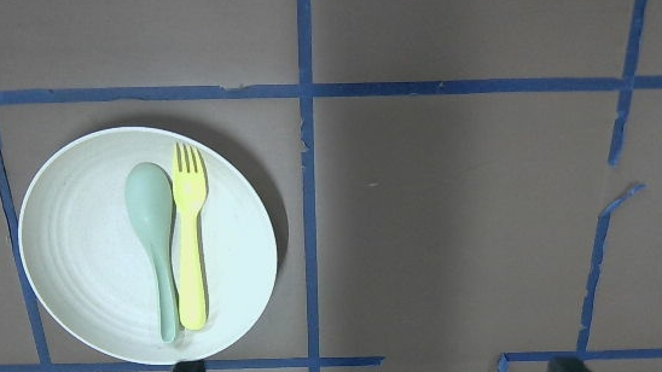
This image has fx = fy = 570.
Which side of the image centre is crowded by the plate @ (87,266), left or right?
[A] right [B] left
[B]
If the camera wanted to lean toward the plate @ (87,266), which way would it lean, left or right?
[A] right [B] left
[B]
